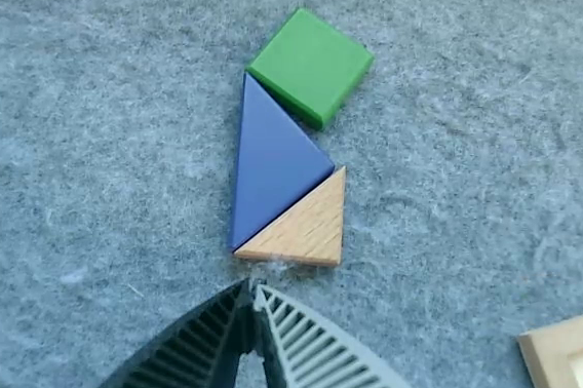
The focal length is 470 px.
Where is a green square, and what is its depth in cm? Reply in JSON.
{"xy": [311, 67], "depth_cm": 16.0}
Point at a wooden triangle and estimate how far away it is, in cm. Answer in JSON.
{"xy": [306, 229], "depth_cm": 14.6}
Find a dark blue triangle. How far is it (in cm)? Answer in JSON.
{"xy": [272, 167], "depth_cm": 15.0}
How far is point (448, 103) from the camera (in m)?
0.167
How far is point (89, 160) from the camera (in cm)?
15.0
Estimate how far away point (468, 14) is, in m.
0.178
